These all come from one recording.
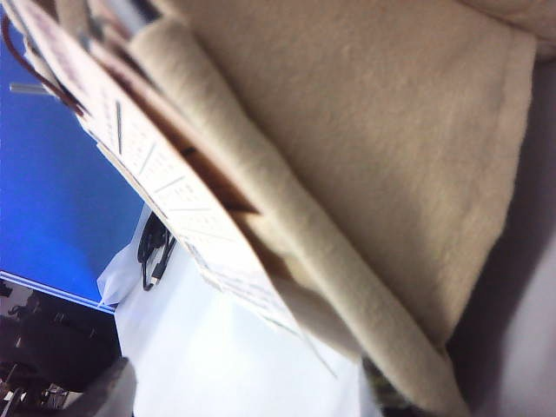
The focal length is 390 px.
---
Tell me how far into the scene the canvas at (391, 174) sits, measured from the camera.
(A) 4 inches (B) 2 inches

A

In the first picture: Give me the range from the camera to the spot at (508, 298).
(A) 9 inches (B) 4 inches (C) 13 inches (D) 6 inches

B

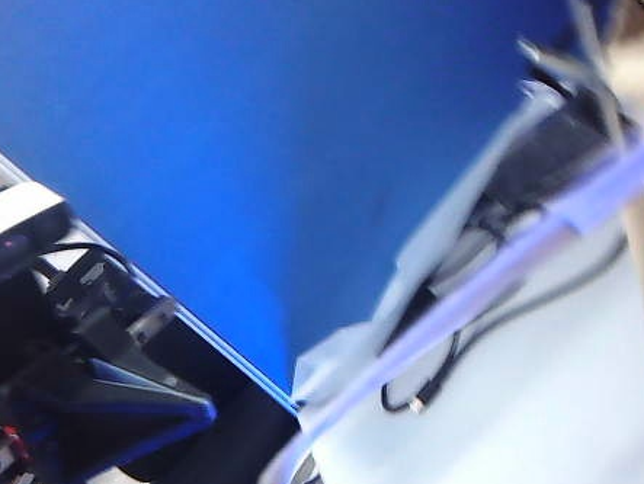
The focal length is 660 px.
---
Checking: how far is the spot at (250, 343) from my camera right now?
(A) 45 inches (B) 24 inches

B

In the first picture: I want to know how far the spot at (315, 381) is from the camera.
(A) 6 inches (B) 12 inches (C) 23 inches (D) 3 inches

A

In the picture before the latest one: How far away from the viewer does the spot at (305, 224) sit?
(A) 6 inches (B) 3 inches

B

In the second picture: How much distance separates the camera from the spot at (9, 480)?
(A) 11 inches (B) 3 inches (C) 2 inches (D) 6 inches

A

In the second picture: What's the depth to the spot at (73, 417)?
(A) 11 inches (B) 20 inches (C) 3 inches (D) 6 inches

A

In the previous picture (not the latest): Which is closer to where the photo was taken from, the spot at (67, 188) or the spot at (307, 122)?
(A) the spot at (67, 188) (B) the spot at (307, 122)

B

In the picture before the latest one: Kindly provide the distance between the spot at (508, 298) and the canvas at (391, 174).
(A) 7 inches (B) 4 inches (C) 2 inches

C

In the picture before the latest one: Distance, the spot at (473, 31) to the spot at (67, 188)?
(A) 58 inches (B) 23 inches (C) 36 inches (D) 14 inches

B

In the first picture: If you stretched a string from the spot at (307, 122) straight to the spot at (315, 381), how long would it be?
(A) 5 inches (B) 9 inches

A

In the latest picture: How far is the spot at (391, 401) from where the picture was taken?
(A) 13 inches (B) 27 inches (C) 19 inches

C

